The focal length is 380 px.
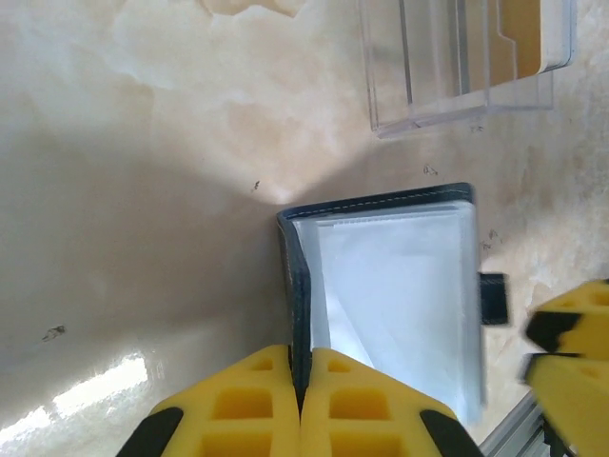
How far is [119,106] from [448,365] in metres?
0.149

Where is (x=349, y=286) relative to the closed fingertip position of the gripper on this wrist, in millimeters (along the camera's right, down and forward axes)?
(18, -14, 46)

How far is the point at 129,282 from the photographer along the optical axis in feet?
0.377

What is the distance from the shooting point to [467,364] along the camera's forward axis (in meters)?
0.148

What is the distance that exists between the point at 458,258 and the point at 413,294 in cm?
2.2

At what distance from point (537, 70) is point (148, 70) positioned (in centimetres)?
12.7

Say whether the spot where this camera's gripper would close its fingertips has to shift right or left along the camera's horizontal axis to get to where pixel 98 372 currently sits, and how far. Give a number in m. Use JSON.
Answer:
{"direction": "left", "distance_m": 0.061}

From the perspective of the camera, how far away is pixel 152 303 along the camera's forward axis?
0.119 metres

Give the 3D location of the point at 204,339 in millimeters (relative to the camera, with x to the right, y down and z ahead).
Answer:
(-33, 38, 131)

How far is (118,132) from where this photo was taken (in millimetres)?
110

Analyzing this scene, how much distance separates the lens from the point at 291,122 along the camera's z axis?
14.6 centimetres

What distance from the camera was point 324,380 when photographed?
74mm

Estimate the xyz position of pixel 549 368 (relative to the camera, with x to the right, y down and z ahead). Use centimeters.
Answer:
(8.3, 4.5, 12.3)

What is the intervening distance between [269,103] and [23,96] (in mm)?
76

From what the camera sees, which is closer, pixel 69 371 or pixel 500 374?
pixel 69 371

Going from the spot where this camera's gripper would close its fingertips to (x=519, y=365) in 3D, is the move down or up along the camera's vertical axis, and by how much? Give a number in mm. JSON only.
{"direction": "down", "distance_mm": 69}

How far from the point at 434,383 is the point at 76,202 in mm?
144

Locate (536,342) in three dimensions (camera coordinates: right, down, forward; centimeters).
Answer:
(9.9, 4.6, 15.4)

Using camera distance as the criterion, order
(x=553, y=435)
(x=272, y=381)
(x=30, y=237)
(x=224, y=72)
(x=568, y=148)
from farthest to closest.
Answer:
1. (x=553, y=435)
2. (x=568, y=148)
3. (x=224, y=72)
4. (x=30, y=237)
5. (x=272, y=381)

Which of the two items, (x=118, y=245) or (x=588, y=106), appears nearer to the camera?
(x=118, y=245)

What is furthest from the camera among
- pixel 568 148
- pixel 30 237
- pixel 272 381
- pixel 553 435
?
pixel 553 435

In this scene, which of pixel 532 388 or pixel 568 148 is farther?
pixel 568 148

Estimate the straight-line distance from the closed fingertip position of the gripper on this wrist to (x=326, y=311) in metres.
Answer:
0.047

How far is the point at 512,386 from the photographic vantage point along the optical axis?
0.284 meters

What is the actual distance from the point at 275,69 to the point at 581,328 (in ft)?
0.506

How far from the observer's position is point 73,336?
107mm

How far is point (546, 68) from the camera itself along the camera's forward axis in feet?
0.419
